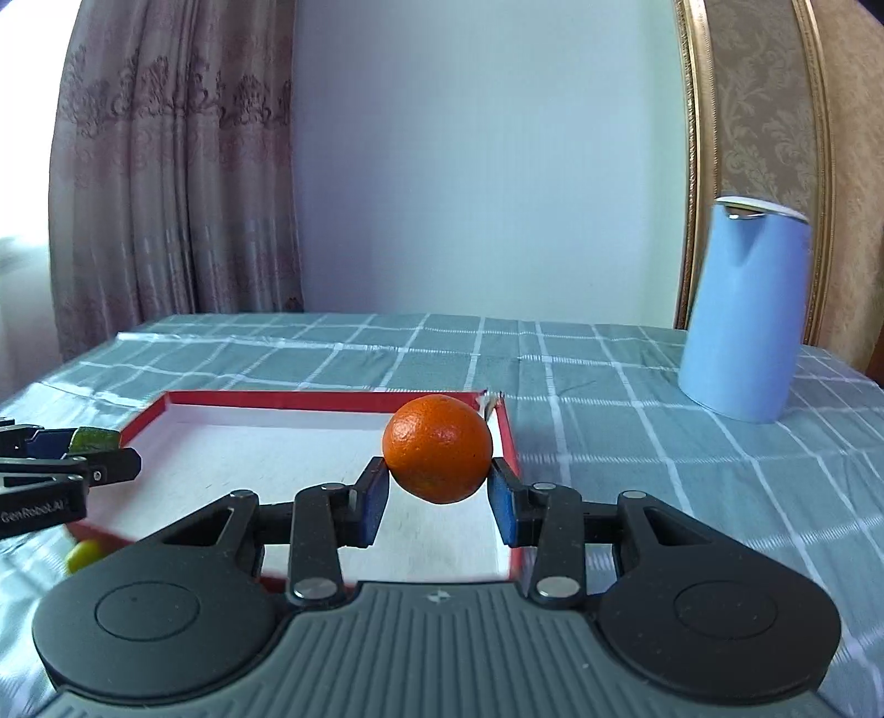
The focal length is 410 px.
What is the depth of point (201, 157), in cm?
89.7
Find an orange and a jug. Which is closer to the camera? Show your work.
Orange: at (437, 442), depth ≈ 12.7 cm
Jug: at (747, 317), depth ≈ 33.5 cm
Compare the depths: 12.7 < 33.5
Closer: orange
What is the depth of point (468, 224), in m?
1.11
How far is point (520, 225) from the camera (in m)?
1.05
